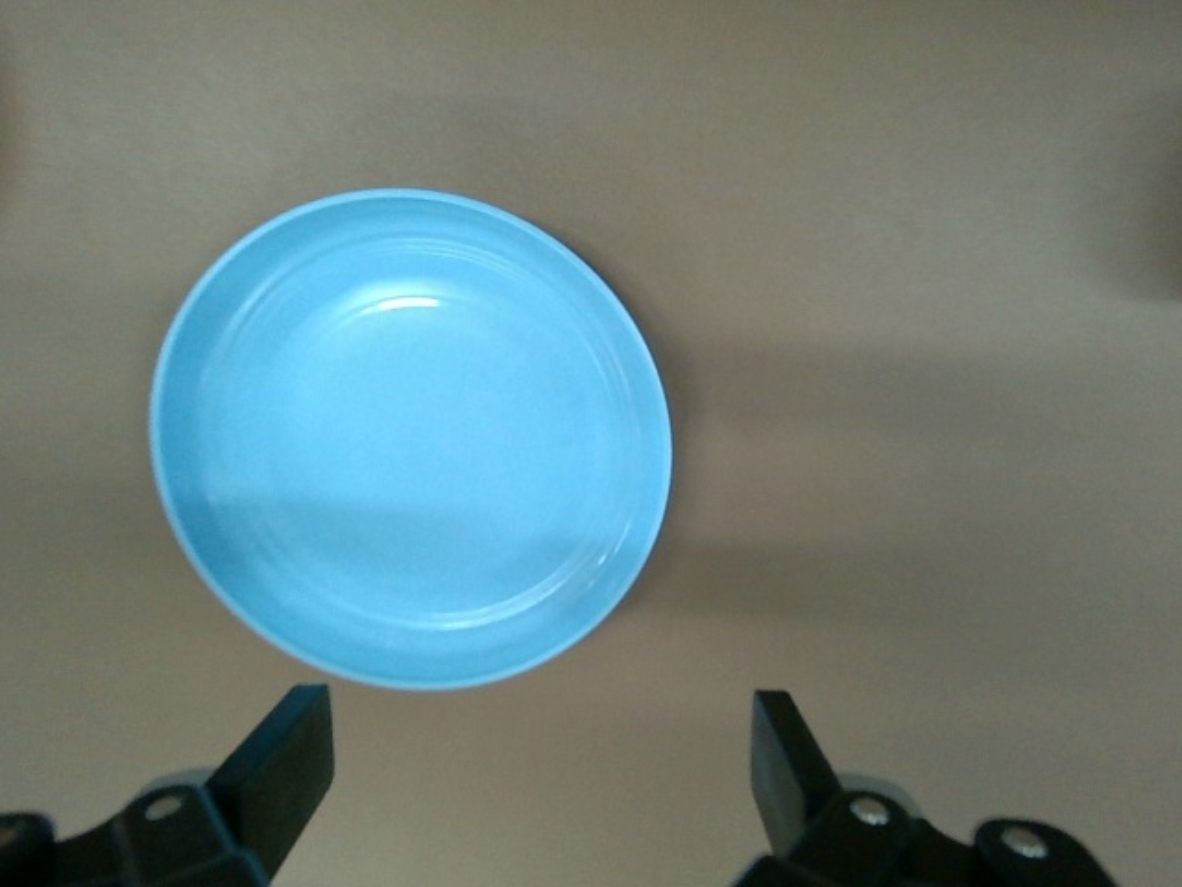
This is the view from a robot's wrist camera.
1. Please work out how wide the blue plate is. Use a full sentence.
The true width of the blue plate is 19.9 cm.
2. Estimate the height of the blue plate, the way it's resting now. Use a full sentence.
As it sits, the blue plate is 2.0 cm tall.
